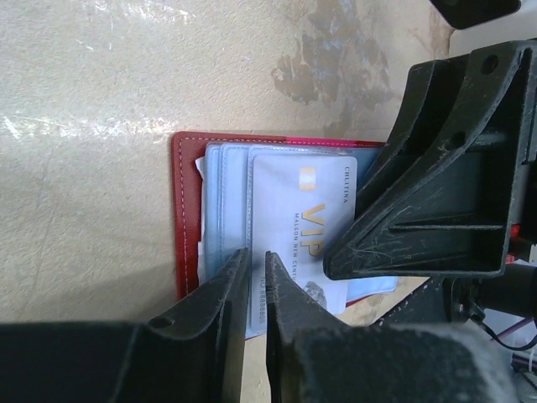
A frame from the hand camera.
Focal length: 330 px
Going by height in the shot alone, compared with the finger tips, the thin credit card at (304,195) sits higher.
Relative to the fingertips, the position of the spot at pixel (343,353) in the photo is lower.
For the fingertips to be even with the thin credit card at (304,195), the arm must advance 1.1 inches.
